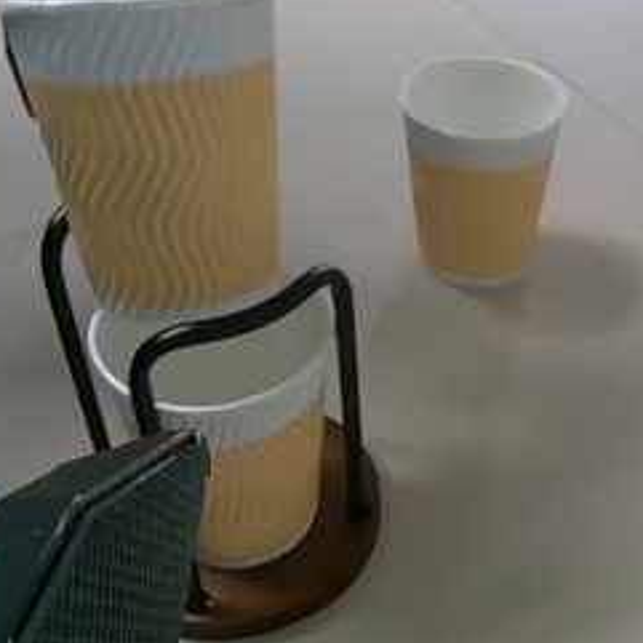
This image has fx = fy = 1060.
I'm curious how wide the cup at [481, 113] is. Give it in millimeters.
57 millimeters.
